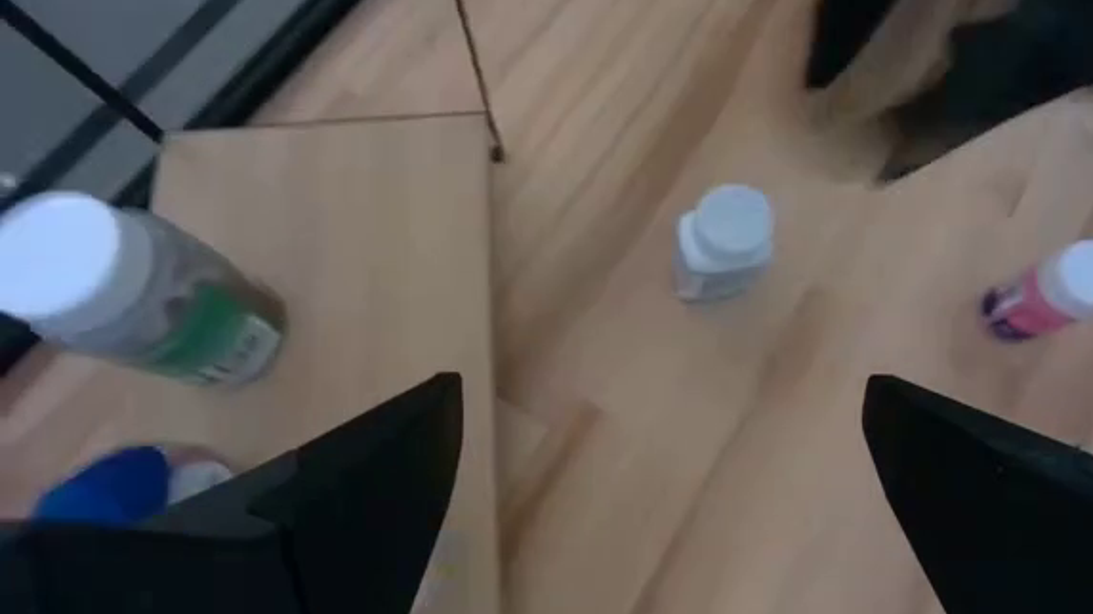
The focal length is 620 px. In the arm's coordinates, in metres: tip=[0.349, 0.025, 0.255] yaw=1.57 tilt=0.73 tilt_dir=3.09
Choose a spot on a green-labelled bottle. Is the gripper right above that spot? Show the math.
Green-labelled bottle: at (132, 304)
Spot straight below the gripper: (616, 504)
Offset right in the image: about -0.186 m
Offset up in the image: about 0.061 m
Image right, in the arm's axes = (cos(yaw), sin(yaw)) = (cos(1.57), sin(1.57)) = (0.001, 1.000)
Image up, in the arm's axes = (-sin(yaw), cos(yaw)) = (-1.000, 0.001)
Move = offset right * image right + offset up * image up = -0.186 * (0.001, 1.000) + 0.061 * (-1.000, 0.001) = (-0.061, -0.186) m
Target = tip + move = (0.349, 0.025) + (-0.061, -0.186) = (0.288, -0.161) m
Length of the move = sqrt((-0.061)^2 + (-0.186)^2) = 0.196 m
Lined up (within 0.02 m)? 0.196 >= 0.02, so no
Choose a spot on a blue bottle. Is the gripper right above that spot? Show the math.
Blue bottle: at (105, 485)
Spot straight below the gripper: (616, 504)
Offset right in the image: about -0.194 m
Offset up in the image: about -0.002 m
Image right, in the arm's axes = (cos(yaw), sin(yaw)) = (cos(1.57), sin(1.57)) = (0.001, 1.000)
Image up, in the arm's axes = (-sin(yaw), cos(yaw)) = (-1.000, 0.001)
Move = offset right * image right + offset up * image up = -0.194 * (0.001, 1.000) + (-0.002) * (-1.000, 0.001) = (0.002, -0.194) m
Target = tip + move = (0.349, 0.025) + (0.002, -0.194) = (0.351, -0.169) m
Length of the move = sqrt(0.002^2 + (-0.194)^2) = 0.194 m
Lined up (within 0.02 m)? 0.194 >= 0.02, so no
